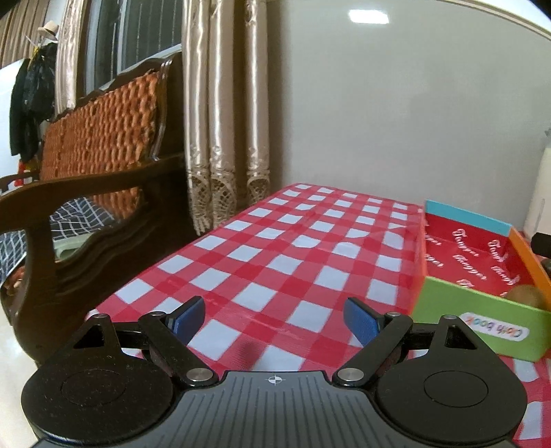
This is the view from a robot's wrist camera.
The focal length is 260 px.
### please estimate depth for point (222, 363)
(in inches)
Approx. 6.7 in.

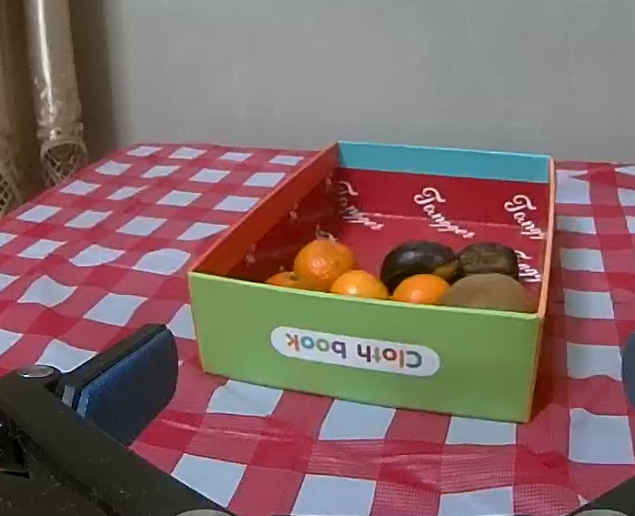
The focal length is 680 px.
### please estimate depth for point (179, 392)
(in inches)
Approx. 13.0 in.

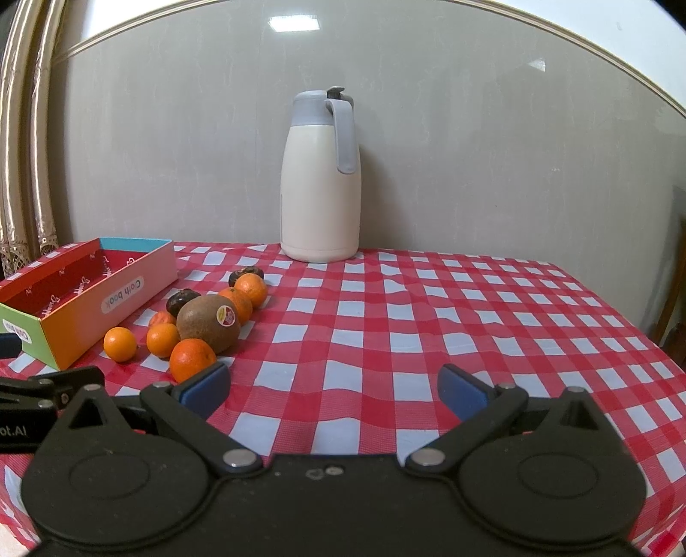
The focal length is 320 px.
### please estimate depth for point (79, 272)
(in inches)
Approx. 14.6 in.

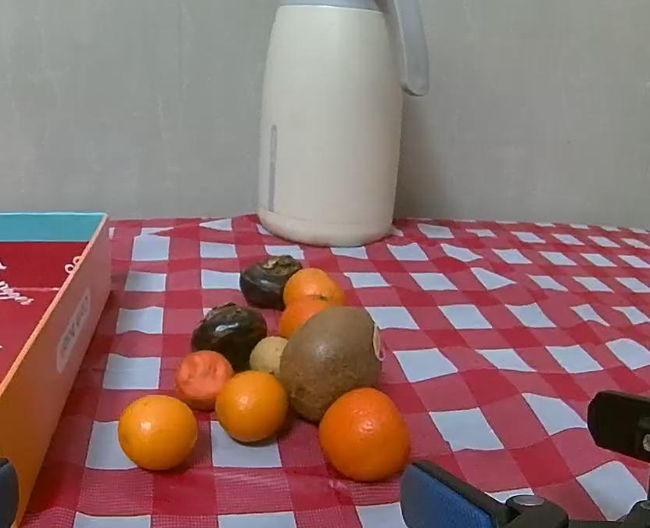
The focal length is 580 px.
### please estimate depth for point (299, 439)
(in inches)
Approx. 10.2 in.

